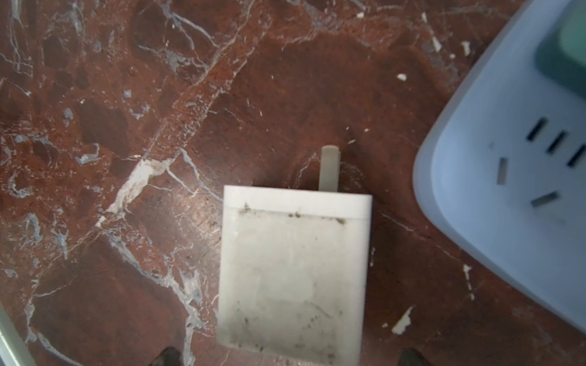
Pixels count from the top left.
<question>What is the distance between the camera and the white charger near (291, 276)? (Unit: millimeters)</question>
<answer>96 millimeters</answer>
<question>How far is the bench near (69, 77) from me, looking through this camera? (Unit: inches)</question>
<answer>6.0 inches</answer>
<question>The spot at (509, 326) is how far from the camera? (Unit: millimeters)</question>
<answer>112 millimeters</answer>
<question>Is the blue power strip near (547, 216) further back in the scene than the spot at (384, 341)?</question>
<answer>Nope</answer>
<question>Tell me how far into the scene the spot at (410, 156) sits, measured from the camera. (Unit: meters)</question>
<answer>0.121 meters</answer>
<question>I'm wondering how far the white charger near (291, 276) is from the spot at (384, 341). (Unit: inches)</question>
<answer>2.3 inches</answer>
